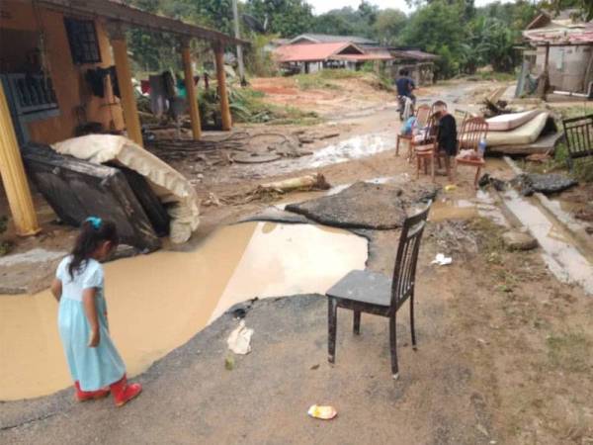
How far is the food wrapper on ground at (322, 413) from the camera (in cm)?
279.3
